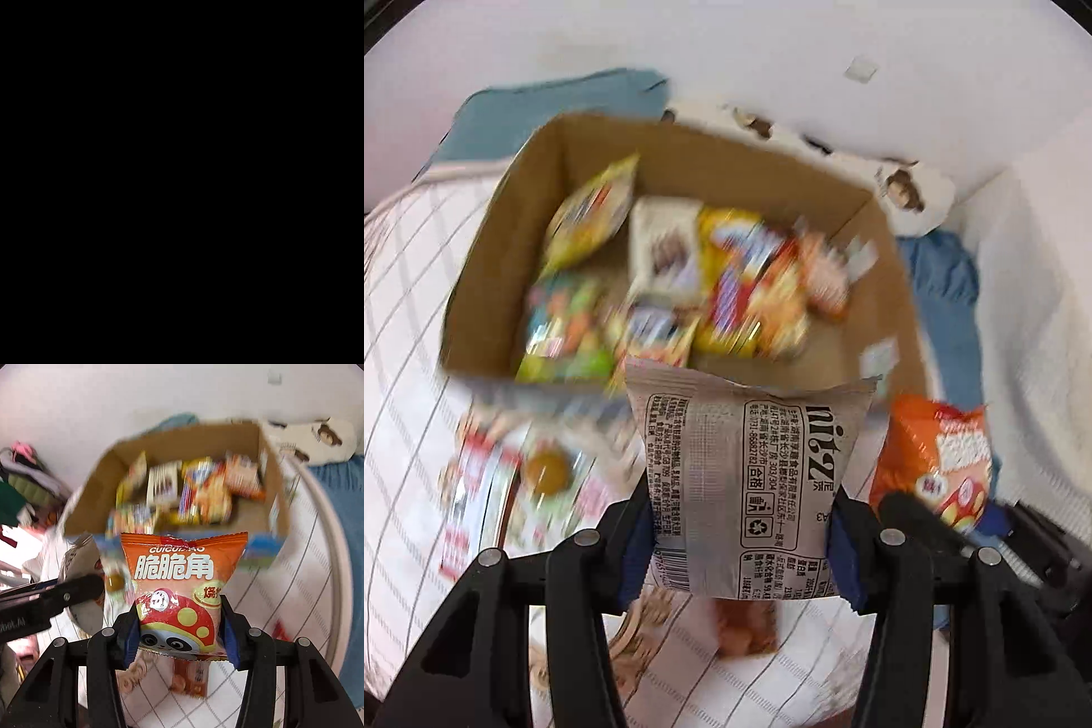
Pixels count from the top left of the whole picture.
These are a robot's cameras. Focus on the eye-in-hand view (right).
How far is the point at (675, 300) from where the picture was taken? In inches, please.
About 11.4in from the camera.
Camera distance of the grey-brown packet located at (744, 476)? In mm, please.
Roughly 93mm from the viewpoint.
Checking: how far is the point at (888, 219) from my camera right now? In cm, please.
That's 30.0cm.
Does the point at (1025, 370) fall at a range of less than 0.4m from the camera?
No.
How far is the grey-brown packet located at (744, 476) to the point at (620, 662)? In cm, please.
Roughly 29.1cm in a straight line.
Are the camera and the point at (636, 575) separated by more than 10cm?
No.
